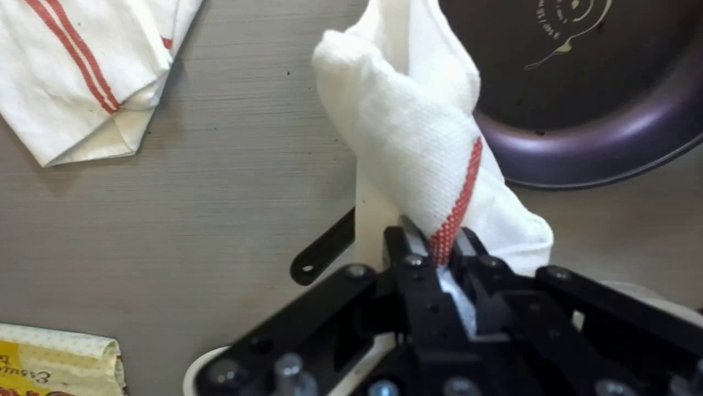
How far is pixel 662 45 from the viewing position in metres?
0.361

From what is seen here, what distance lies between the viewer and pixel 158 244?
1.658 ft

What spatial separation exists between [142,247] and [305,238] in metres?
0.210

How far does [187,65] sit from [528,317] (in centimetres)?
40.3

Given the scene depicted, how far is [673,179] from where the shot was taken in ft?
1.378

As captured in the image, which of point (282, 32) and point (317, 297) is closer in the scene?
point (317, 297)

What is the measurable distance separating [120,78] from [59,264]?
0.300 metres

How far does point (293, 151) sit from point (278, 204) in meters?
0.069

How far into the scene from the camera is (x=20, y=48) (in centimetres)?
39.5

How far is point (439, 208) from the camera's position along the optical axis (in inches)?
5.73

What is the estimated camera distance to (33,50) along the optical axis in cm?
39.4

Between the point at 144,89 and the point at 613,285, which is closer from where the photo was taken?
the point at 144,89

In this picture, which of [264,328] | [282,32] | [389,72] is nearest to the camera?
[264,328]

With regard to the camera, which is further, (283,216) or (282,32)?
(283,216)

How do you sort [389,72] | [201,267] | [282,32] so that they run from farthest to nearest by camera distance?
[201,267] → [282,32] → [389,72]

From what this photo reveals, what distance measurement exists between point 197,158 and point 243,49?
5.22 inches

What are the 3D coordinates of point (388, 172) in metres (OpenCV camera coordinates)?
(0.014, -0.010, 0.152)

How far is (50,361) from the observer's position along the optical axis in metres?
0.569

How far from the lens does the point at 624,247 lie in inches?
18.12

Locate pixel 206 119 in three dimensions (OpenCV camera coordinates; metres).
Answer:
(-0.154, -0.085, 0.427)

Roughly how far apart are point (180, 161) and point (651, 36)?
47.8cm

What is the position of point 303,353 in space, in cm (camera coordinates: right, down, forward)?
(-1.1, 3.5, 9.1)

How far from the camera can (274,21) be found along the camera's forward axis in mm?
378
